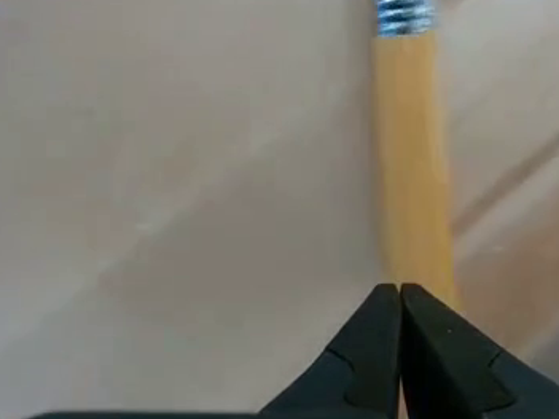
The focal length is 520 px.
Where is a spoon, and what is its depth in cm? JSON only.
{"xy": [411, 152], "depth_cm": 10.8}
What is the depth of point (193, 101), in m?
0.091
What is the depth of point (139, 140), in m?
0.090
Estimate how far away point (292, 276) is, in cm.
11.0
